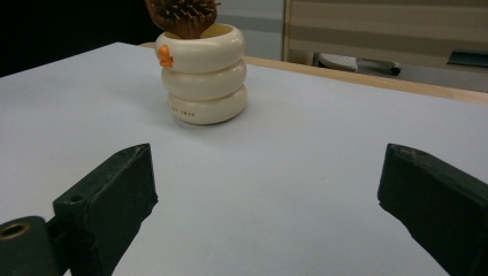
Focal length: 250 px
Q: What width must the gripper clear to close on the cream holder at (204,71)? Give it in centimetres.
A: 9.6 cm
